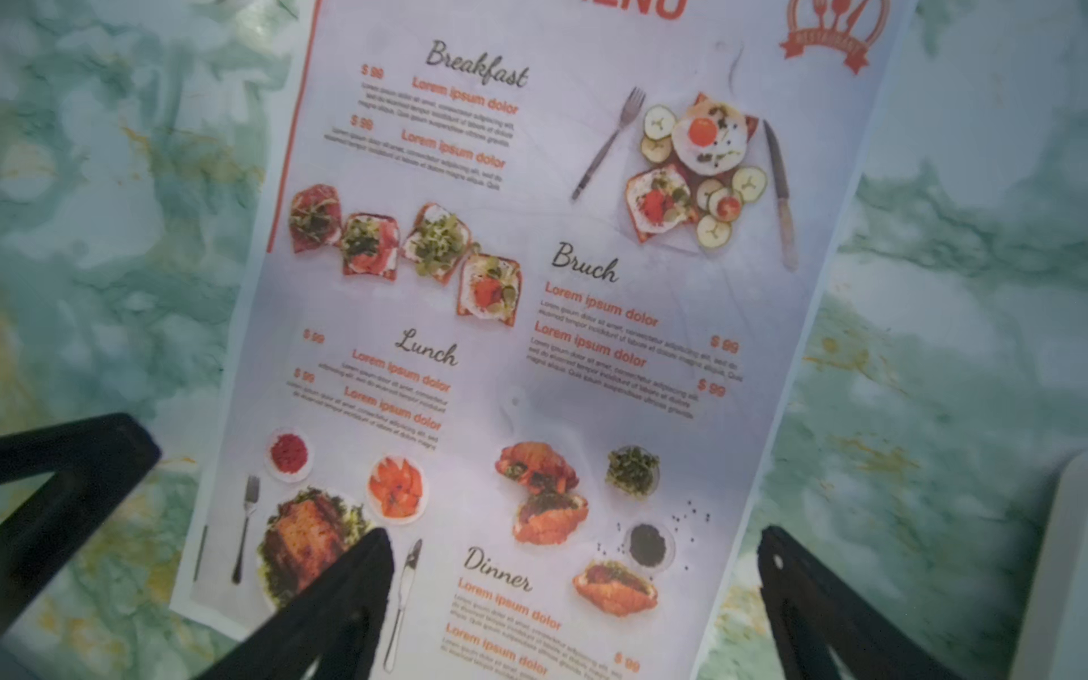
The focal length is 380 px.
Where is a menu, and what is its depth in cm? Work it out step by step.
Pixel: (527, 319)
Opposite edges: (266, 242), (787, 378)
Span in the image = √((787 - 266)² + (378 - 242)²) = 538 px
Actual span ≈ 20.5 cm
Distance = focal length · actual span / span in the image = 380 · 20.5 / 538 = 14.5 cm
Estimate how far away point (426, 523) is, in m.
0.15
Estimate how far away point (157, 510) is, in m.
0.17
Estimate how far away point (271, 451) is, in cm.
15.8
